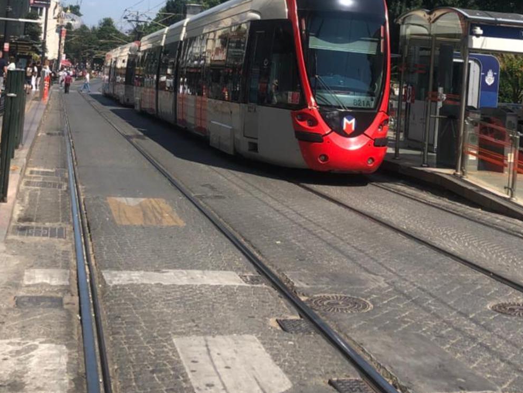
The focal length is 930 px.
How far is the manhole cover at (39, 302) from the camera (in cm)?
689.8
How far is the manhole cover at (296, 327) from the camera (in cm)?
662.5
